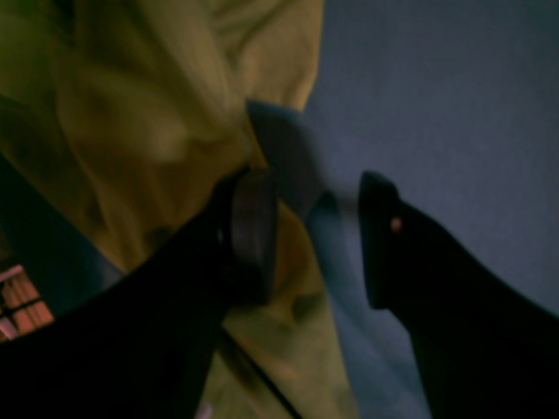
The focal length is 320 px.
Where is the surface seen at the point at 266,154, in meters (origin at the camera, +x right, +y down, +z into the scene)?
(-0.005, -0.026, 0.153)

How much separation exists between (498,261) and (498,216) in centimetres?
1.8

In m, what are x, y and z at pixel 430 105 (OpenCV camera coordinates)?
(0.061, -0.042, 0.122)

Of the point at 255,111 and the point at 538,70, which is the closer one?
the point at 538,70

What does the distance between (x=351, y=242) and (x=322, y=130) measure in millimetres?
52

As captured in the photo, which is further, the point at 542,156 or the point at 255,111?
the point at 255,111

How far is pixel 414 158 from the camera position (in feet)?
0.413

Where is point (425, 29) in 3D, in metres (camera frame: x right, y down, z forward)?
(0.058, -0.072, 0.121)

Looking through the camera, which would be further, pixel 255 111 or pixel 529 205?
pixel 255 111

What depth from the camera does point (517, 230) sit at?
113mm

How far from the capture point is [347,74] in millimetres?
133

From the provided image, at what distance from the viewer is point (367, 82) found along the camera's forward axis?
13.1 cm

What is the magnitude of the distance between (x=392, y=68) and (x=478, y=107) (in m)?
0.037

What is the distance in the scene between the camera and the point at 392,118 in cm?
12.8

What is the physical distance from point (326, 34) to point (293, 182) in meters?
0.065

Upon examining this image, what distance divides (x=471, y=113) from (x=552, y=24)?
0.130ft

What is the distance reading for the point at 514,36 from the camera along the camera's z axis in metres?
0.109

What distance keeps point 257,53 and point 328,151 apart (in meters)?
0.055

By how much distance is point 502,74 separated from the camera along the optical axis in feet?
0.367

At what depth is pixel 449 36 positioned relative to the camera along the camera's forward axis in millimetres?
118

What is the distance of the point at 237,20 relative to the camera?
0.146 meters
